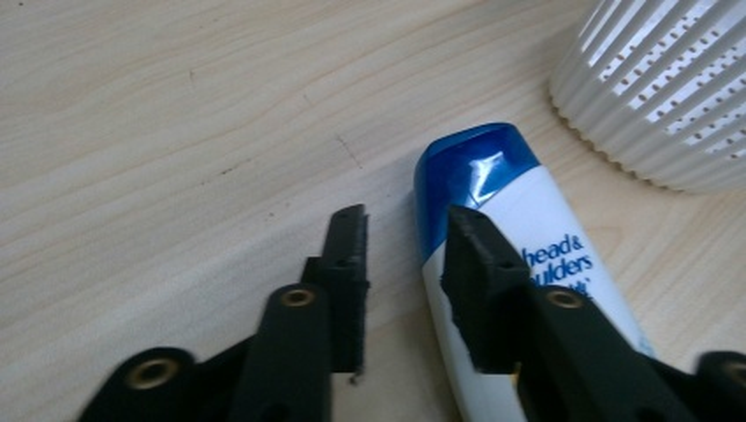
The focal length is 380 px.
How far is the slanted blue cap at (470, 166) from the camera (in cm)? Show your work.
Real size ≈ 4.4 cm
Edges: (416, 211), (515, 129)
Apparent size = √((515 − 416)² + (211 − 129)²) = 129 px
Depth = focal length × real size ÷ apparent size = 380 × 4.4 ÷ 129 = 13.0 cm
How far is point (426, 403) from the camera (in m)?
0.126
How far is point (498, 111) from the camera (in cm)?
17.9
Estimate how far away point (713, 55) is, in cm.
11.6
